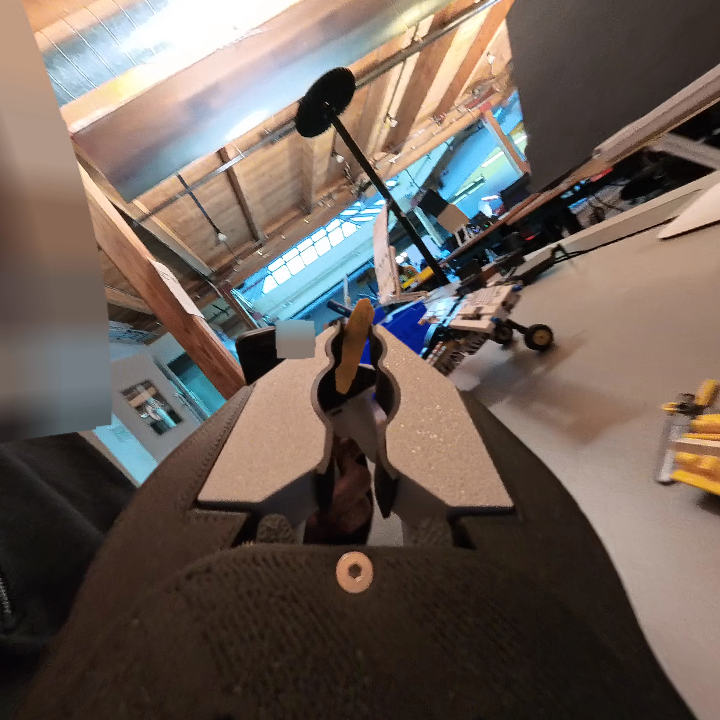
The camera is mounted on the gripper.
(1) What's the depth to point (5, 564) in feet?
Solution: 0.7 feet.
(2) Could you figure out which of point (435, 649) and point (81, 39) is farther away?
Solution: Point (81, 39).
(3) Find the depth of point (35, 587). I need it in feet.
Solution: 0.7 feet.
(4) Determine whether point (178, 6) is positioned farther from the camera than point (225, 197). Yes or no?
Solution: No.
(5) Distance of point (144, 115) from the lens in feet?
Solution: 6.8 feet.
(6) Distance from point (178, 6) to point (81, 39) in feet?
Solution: 1.7 feet.
